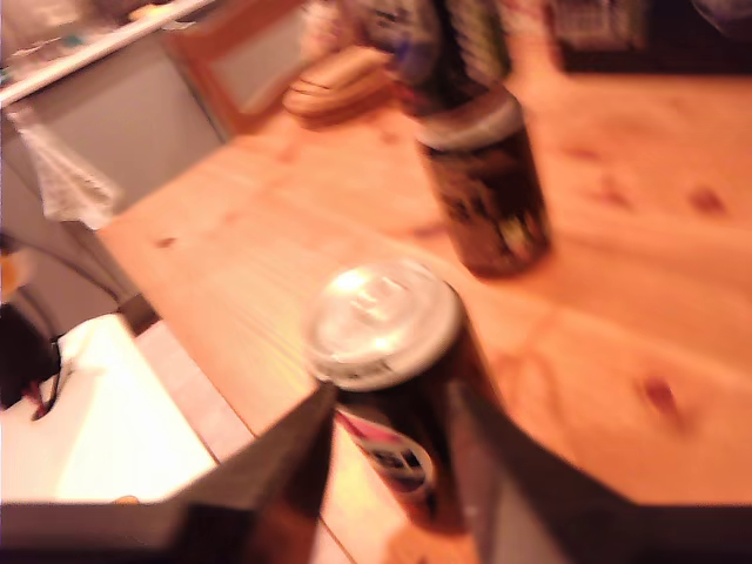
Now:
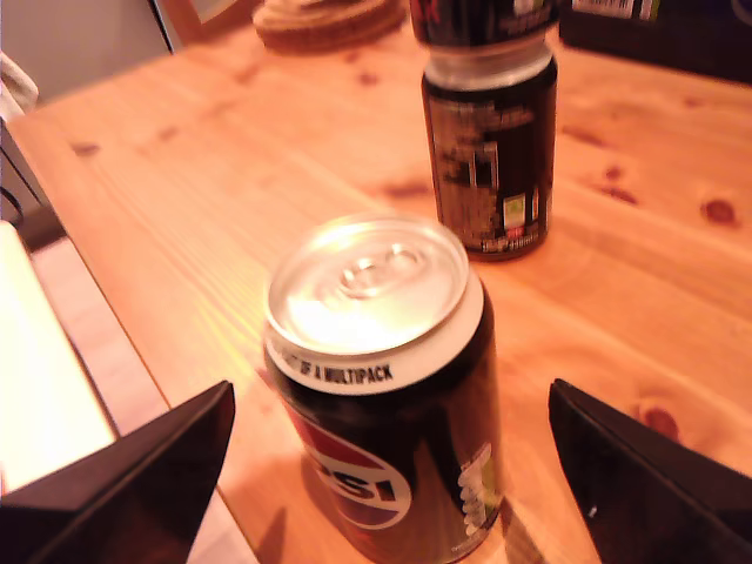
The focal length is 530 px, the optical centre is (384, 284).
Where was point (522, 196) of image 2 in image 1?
[516, 220]
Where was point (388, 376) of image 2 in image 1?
[387, 369]
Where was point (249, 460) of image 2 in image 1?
hidden
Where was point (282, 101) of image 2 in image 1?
[319, 172]
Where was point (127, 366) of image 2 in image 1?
[221, 412]
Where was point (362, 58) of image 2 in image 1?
[381, 120]
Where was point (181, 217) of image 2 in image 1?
[248, 286]
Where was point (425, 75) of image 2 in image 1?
[418, 139]
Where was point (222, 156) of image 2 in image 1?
[275, 228]
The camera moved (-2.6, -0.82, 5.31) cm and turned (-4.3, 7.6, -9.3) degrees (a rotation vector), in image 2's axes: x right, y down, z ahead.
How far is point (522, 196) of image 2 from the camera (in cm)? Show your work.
Match in image 1: (516, 220)
Lens distortion: small
With the camera's turn undone = (516, 220) rotated by (4.3, -7.6, 9.3) degrees = (456, 198)
Shift in x = 456 − 522 = -66 px
Pixels from centre = 456 − 384 = 72 px
Depth = (focal length × move right − pixels from centre × move ahead) ÷ shift = (530 × (-2.6) − 72 × 5.31) ÷ (-66) = (-1378 − 382.32) ÷ (-66) = -1760.32 ÷ (-66) = 26.7 cm
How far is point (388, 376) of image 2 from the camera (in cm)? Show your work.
Match in image 1: (387, 369)
Lens distortion: small
With the camera's turn undone = (387, 369) rotated by (4.3, -7.6, 9.3) degrees = (306, 323)
Shift in x = 306 − 388 = -82 px
Pixels from centre = 306 − 384 = -78 px
Depth = (focal length × move right − pixels from centre × move ahead) ÷ shift = (530 × (-2.6) − (-78) × 5.31) ÷ (-82) = (-1378 − (-414.18)) ÷ (-82) = -963.82 ÷ (-82) = 11.8 cm
